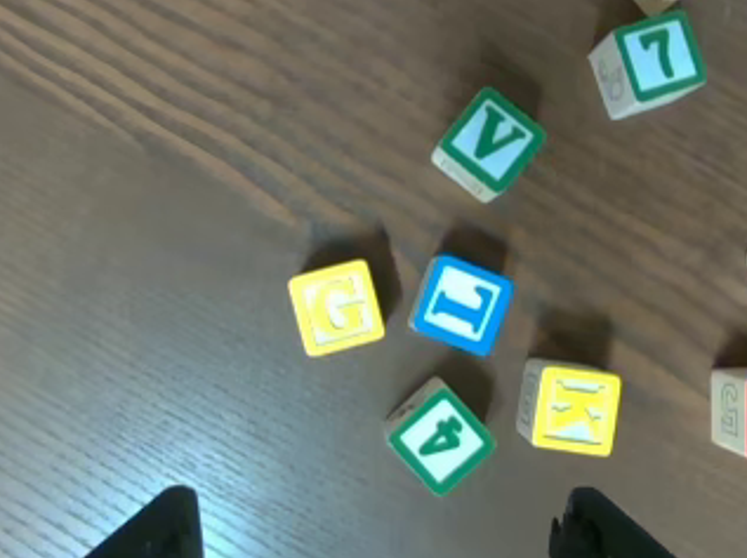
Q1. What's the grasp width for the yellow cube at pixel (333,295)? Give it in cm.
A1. 2.9 centimetres

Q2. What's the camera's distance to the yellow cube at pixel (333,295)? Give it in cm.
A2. 28.3 centimetres, roughly.

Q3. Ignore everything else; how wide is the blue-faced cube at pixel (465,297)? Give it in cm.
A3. 3.2 centimetres or so.

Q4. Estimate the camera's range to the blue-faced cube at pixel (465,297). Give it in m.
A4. I'd estimate 0.284 metres.

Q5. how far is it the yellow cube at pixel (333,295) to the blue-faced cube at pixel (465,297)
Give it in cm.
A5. About 4.9 centimetres apart.

